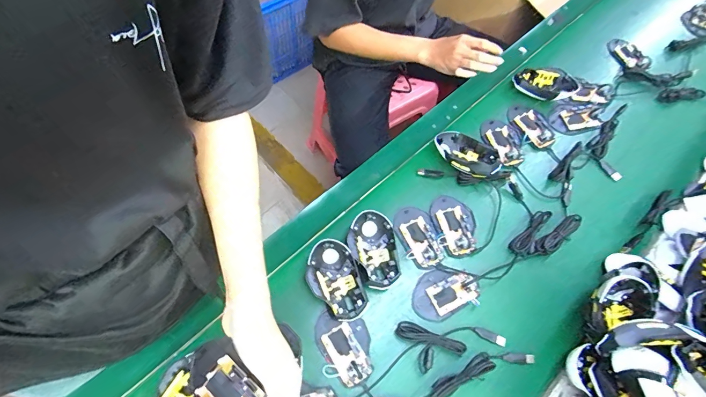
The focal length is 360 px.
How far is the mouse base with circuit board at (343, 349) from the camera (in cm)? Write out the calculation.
Opposite edges: (323, 310), (361, 384)
Real size ≈ 12.0 cm
Size in the image = √((361 - 323)² + (384 - 310)²) = 83 px
Depth = focal length · real size / size in the image = 360 · 12.0 / 83 = 52.0 cm
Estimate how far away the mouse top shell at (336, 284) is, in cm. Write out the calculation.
Opposite edges: (315, 244), (356, 317)
Real size ≈ 12.7 cm
Size in the image = √((356 - 315)² + (317 - 244)²) = 84 px
Depth = focal length · real size / size in the image = 360 · 12.7 / 84 = 54.4 cm
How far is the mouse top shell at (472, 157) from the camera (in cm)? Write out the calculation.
Opposite edges: (434, 137), (501, 171)
Real size ≈ 13.7 cm
Size in the image = √((501 - 434)² + (171 - 137)²) = 75 px
Depth = focal length · real size / size in the image = 360 · 13.7 / 75 = 65.8 cm
